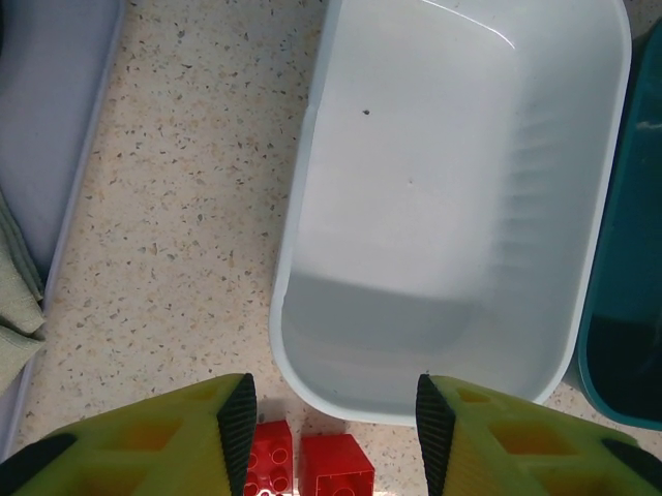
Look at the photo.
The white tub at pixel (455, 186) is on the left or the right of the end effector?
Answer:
Right
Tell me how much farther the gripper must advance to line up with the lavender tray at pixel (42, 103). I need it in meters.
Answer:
0.132m
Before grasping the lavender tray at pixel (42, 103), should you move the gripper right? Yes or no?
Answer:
No
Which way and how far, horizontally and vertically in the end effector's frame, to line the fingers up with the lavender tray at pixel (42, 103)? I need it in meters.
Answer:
Left: 0.142m / up: 0.047m
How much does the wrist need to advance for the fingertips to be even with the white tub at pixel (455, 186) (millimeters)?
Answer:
180mm
